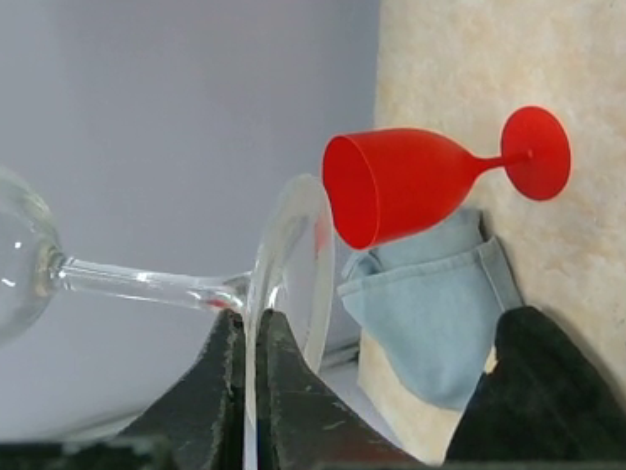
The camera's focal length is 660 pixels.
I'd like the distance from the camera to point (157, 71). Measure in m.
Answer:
0.674
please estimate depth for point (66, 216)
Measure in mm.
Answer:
709
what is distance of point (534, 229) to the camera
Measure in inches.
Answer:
21.9
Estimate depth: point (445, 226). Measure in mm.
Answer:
603
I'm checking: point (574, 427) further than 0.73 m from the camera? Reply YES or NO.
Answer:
NO
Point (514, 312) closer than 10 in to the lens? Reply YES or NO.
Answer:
NO
